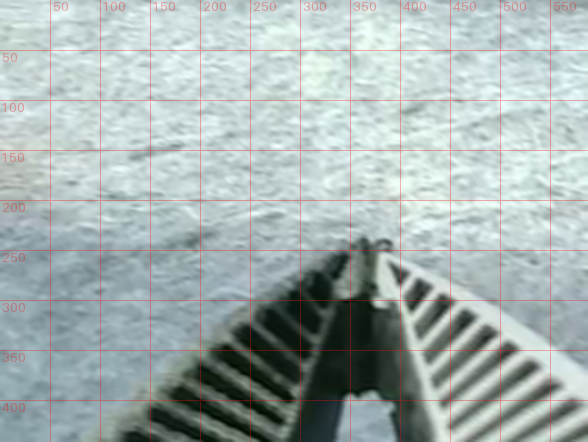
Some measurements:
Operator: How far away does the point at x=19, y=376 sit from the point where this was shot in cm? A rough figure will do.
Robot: 20
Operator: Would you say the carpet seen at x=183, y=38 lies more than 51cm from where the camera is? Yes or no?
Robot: no
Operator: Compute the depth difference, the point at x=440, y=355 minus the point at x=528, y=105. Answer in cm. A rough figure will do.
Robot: -11
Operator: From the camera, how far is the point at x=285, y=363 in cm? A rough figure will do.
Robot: 11
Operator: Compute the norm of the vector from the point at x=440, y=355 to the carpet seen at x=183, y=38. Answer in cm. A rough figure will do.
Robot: 16
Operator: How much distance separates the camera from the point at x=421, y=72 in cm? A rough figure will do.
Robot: 23
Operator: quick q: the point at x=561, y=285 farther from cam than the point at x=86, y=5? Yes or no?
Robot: no
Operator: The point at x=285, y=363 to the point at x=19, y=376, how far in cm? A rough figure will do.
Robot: 11
